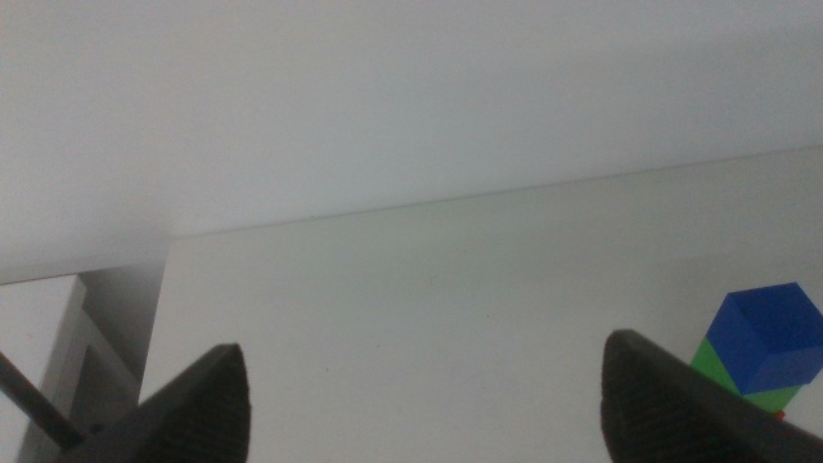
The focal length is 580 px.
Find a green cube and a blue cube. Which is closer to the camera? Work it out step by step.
Green cube: at (709, 363), depth ≈ 43.9 cm
Blue cube: at (769, 337), depth ≈ 38.0 cm
Comparison: 38.0 < 43.9
Closer: blue cube
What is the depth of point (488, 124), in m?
0.63
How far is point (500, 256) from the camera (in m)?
0.64
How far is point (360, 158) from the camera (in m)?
0.64
